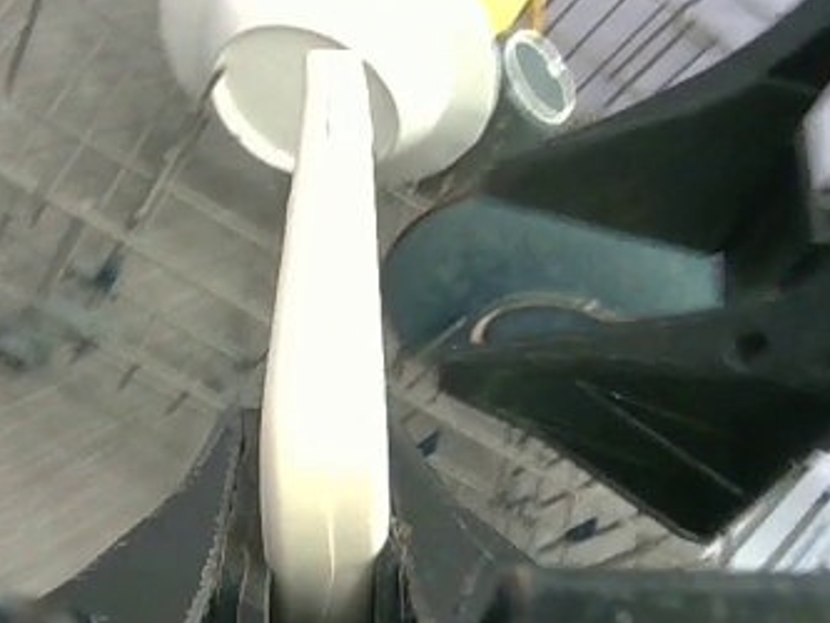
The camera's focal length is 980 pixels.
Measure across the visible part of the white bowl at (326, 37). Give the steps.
Real size: about 19.9 cm
Edges: (161, 17), (495, 58)
Size in pixels = sqrt((495 - 161)^2 + (58 - 17)^2) = 337 px
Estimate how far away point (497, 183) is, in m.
0.299
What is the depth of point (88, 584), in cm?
8.3
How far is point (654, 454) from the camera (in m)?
0.238
